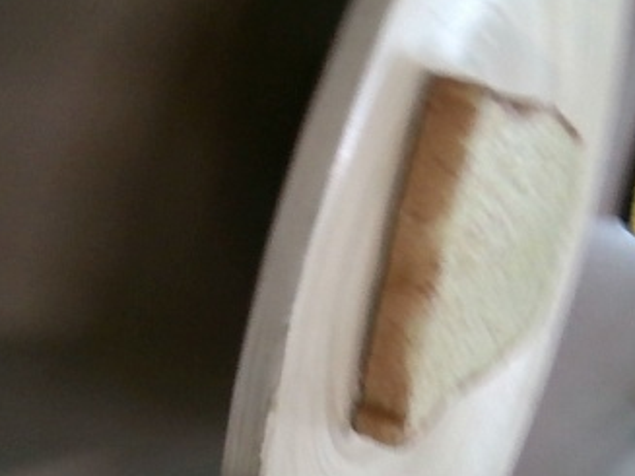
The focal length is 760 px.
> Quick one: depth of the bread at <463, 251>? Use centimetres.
Close to 22.2 cm.
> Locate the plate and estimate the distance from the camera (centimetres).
<534, 30>, 25.2 cm
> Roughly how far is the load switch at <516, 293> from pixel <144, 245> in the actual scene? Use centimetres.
I don't see any load switch in this image.
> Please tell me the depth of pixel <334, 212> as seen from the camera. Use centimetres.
The camera is 18.3 cm from pixel <334, 212>.
